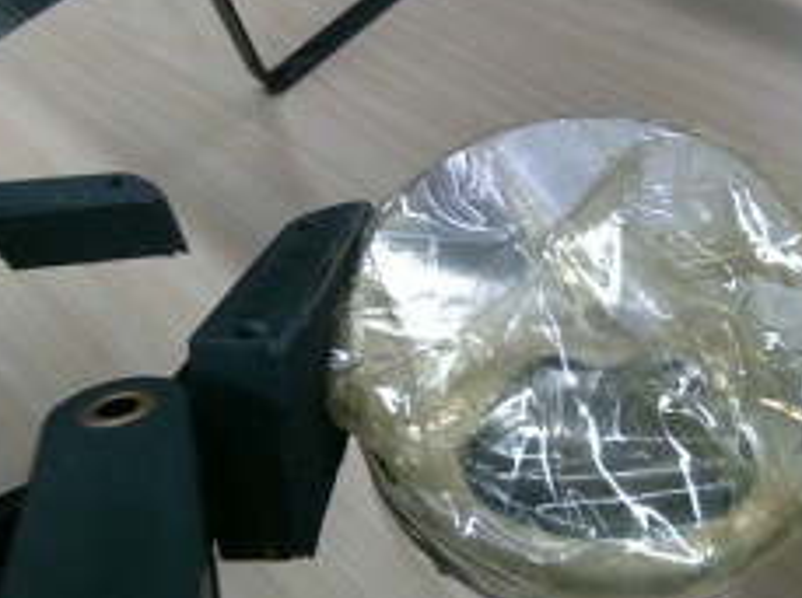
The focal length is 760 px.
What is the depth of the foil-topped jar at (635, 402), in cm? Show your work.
True size ~ 5.3 cm
Opposite edges: (424, 174), (773, 551)
Size in the image = sqrt((773 - 424)**2 + (551 - 174)**2) = 514 px
Distance from the camera = focal length * true size / size in the image = 760 * 5.3 / 514 = 7.8 cm
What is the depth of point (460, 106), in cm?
29.5
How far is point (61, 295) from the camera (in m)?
0.26
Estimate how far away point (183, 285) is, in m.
0.26
